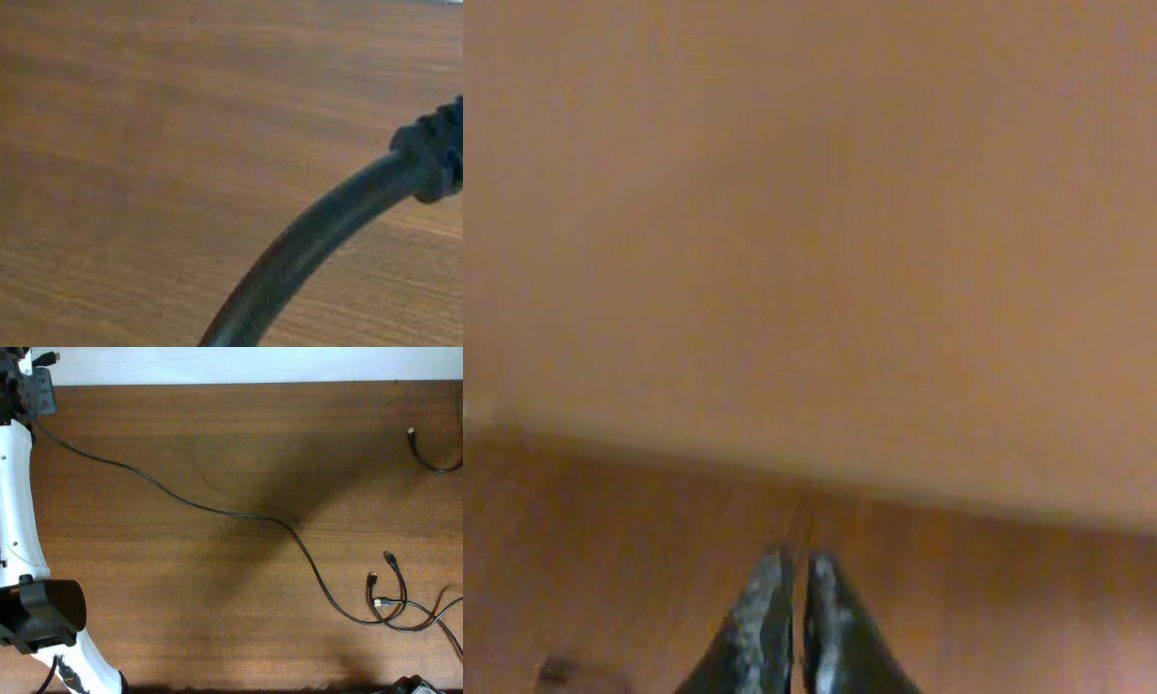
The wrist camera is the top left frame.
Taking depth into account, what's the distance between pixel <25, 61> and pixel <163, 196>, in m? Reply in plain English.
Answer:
Going straight from pixel <25, 61> to pixel <163, 196> covers 0.158 meters.
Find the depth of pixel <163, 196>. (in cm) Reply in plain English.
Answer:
Pixel <163, 196> has a depth from the camera of 46.1 centimeters.
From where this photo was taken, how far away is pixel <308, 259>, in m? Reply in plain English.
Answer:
The estimated depth of pixel <308, 259> from the camera is 0.092 meters.
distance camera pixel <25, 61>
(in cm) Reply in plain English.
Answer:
Pixel <25, 61> appears at a camera distance of 52.6 centimeters.
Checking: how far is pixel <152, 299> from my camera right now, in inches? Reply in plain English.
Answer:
The estimated depth of pixel <152, 299> from the camera is 17.2 inches.
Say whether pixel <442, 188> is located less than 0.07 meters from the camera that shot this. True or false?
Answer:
False.
